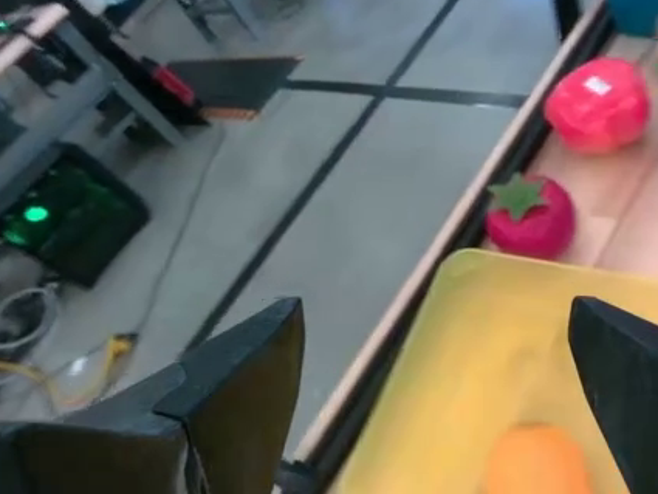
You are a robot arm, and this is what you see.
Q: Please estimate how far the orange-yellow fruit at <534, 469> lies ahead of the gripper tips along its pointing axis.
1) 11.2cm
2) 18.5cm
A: 1
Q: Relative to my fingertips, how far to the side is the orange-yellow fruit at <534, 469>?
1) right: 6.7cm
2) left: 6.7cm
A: 1
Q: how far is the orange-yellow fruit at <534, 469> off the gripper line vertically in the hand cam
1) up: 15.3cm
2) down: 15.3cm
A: 2
